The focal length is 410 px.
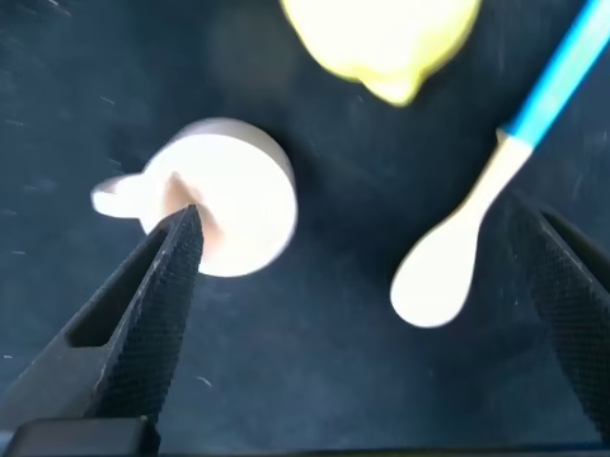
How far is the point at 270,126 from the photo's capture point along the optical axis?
0.578ft

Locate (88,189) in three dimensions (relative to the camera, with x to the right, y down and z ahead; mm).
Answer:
(-95, -17, 184)

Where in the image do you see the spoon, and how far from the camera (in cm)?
[455,254], 20.4 cm

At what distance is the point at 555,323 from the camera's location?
3.79 inches

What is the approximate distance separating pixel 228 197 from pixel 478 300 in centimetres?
15.1

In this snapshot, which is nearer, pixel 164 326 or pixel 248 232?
pixel 164 326

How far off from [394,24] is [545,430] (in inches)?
11.30

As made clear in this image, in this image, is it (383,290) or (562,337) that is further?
(383,290)

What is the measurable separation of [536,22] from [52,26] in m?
0.191

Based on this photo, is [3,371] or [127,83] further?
[3,371]

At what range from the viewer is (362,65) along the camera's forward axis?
0.124 metres

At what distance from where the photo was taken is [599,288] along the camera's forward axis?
0.082m

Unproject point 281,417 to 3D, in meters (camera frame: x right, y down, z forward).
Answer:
(-0.014, 0.115, 0.251)

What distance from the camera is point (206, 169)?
5.80 inches

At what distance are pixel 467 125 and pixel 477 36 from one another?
0.036 metres

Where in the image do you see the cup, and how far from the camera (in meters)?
[220, 196], 0.154 meters

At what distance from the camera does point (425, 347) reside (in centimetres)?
23.4

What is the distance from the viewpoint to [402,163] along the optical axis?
187mm

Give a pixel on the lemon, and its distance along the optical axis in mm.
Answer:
(381, 38), 117 mm

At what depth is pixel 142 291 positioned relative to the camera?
88 mm
